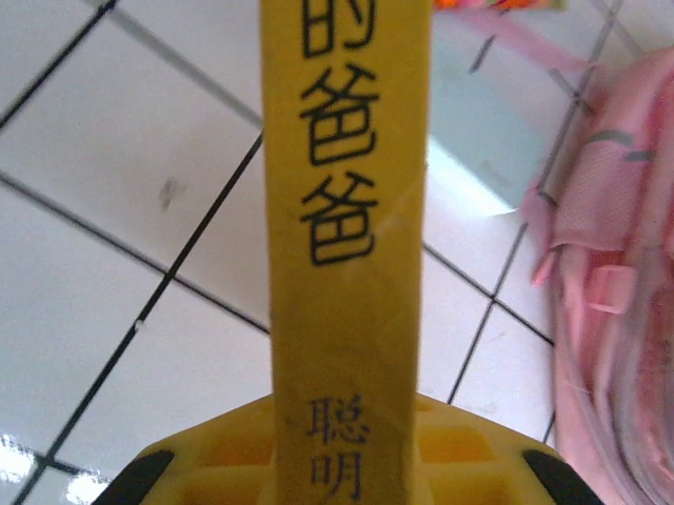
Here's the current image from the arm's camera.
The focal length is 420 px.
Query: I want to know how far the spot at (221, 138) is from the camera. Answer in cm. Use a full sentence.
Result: Seen from the camera, the spot at (221, 138) lies at a depth of 23.3 centimeters.
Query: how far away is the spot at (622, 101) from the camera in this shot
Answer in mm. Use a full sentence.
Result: Looking through the camera, the spot at (622, 101) is about 311 millimeters away.
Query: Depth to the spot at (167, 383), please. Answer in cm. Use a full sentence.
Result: Measured from the camera, the spot at (167, 383) is 21.5 centimeters away.
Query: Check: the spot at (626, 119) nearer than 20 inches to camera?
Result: Yes.
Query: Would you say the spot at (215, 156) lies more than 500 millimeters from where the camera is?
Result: No.
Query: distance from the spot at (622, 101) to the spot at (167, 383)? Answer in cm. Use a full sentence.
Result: The Euclidean distance from the spot at (622, 101) to the spot at (167, 383) measures 36.7 centimeters.
